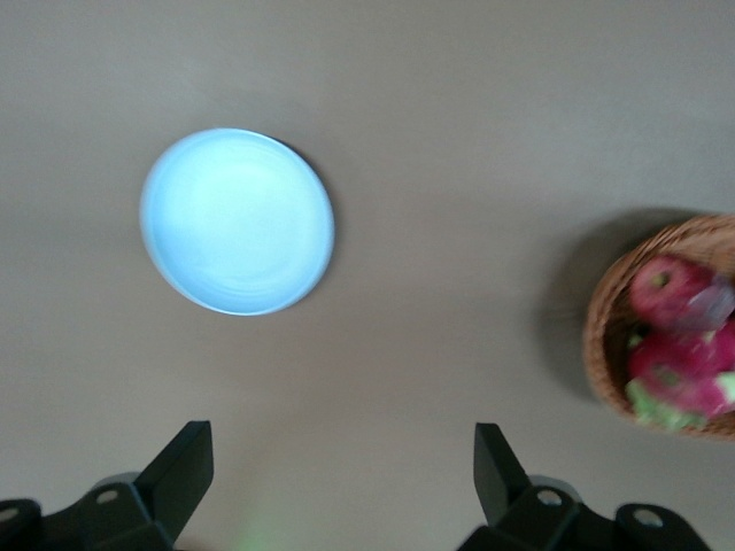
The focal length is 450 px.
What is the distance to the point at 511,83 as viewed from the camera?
44.6 cm

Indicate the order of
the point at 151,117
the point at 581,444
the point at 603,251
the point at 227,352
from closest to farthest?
the point at 151,117
the point at 603,251
the point at 227,352
the point at 581,444

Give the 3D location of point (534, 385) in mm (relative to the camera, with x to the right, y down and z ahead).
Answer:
(201, 129, 547)

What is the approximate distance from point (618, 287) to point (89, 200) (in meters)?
0.56

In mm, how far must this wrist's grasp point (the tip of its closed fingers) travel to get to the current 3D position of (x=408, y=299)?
356

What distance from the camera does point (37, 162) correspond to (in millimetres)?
471

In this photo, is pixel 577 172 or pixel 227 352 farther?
pixel 227 352

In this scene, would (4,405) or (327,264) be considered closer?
(327,264)

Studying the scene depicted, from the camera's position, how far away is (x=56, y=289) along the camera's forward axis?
1.687 ft

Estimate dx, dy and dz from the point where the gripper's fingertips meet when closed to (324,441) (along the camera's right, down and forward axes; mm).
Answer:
(-50, 145, 407)

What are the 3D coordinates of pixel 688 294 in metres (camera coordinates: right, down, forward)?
(0.280, 0.012, 0.389)

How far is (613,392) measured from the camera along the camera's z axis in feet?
1.57

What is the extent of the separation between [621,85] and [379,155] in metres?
0.25

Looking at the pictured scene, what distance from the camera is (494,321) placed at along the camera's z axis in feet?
1.71

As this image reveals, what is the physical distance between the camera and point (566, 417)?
56.0cm

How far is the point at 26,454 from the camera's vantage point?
0.58 metres

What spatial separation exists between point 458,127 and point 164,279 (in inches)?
14.43

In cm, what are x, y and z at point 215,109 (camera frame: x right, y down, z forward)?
(-16.0, -17.6, 45.5)

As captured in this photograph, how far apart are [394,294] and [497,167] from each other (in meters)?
0.18

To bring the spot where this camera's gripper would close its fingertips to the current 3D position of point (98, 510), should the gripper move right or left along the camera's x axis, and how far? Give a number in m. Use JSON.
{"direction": "left", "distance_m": 0.051}

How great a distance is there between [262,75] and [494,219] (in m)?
0.28

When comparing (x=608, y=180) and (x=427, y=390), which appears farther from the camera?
(x=427, y=390)

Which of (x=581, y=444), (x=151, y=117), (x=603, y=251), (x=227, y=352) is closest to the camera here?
(x=151, y=117)

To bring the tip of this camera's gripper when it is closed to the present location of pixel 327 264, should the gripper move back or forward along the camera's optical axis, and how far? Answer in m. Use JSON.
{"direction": "forward", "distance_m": 0.338}

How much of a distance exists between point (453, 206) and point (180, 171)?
11.41 inches

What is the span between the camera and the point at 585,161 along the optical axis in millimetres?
468

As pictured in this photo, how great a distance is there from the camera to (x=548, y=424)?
1.848 feet
